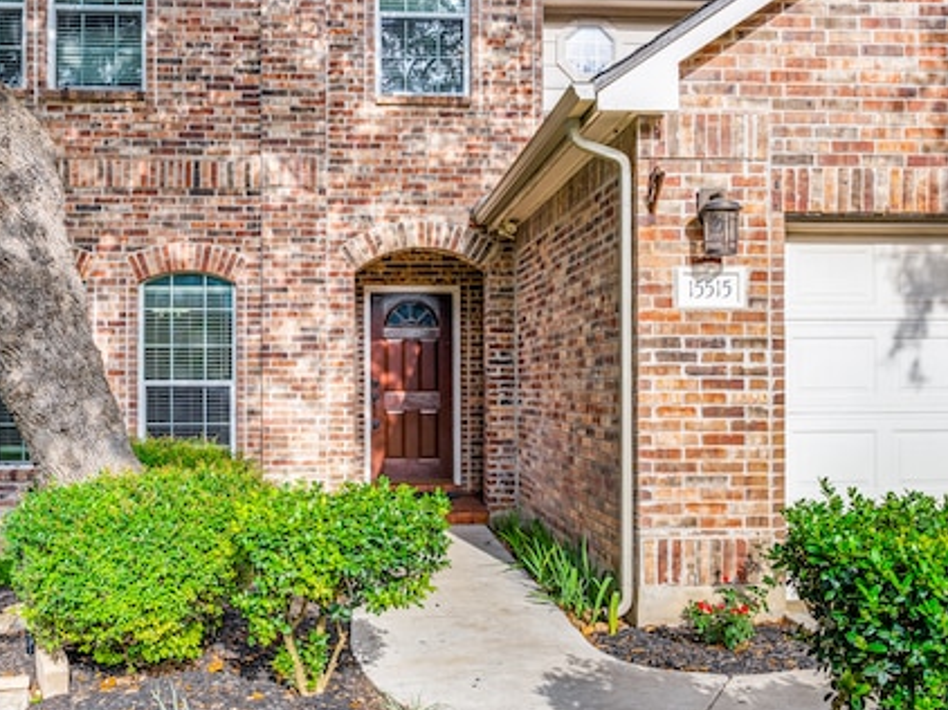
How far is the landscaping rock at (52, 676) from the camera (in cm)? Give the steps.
Edges: (44, 648), (44, 699)
Actual span: about 25.2 cm
Apparent span = 699 - 648 = 51 px
Focal length: about 880 px
Distance from the camera = focal length * actual span / apparent span = 880 * 25.2 / 51 = 434.8 cm
